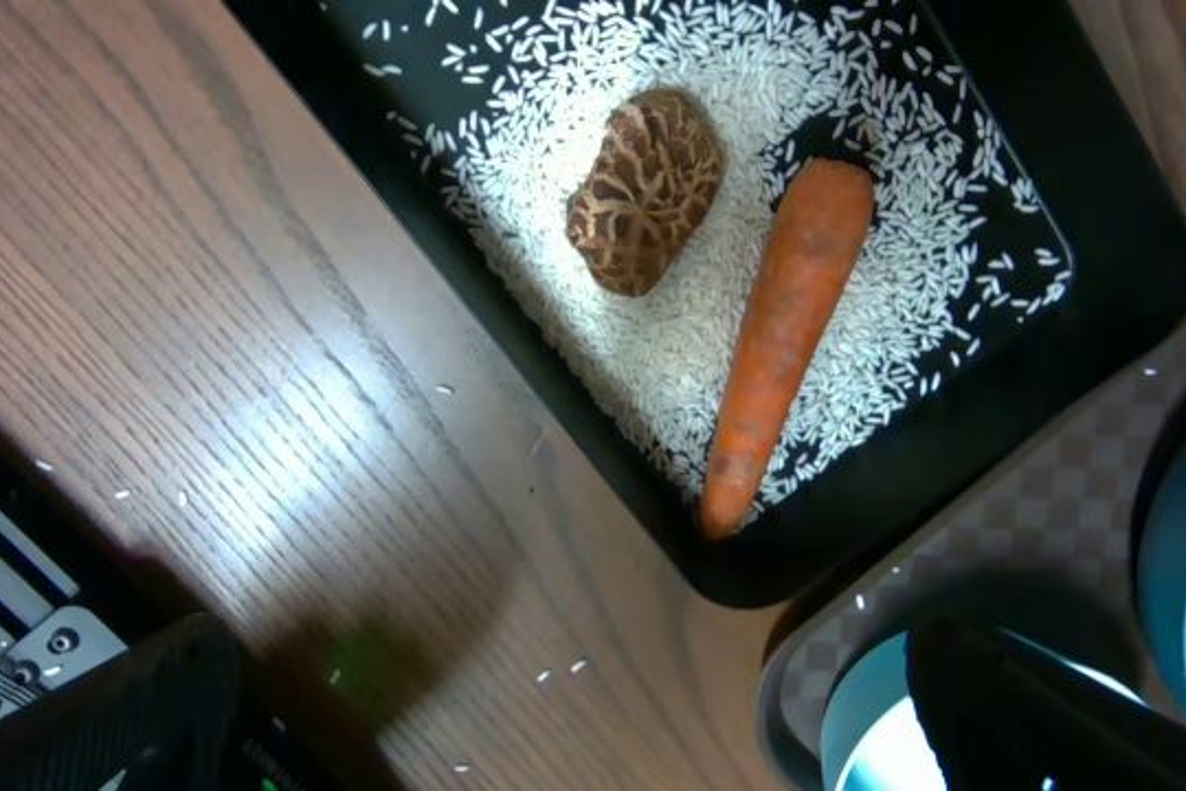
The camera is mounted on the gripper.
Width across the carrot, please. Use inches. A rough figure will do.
about 1 inch
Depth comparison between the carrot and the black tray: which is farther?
the black tray
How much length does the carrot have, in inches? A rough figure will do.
about 5 inches
